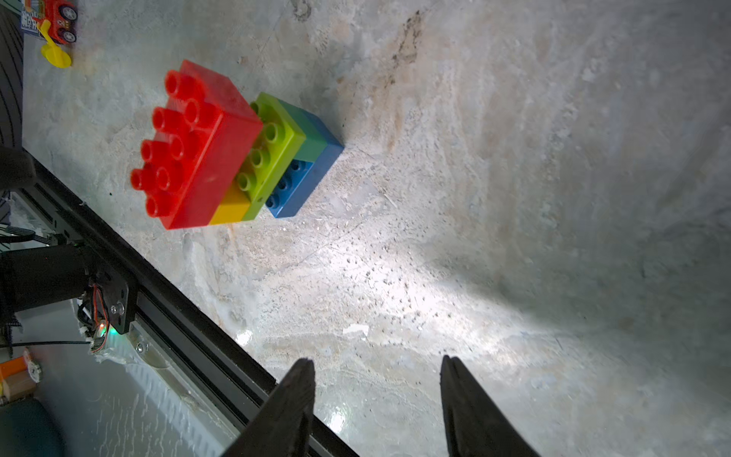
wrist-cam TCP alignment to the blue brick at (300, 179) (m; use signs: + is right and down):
-0.04, -0.04
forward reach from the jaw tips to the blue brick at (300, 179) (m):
0.09
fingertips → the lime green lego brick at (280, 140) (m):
0.11
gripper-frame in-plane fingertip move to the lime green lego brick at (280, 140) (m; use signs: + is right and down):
-0.05, -0.07
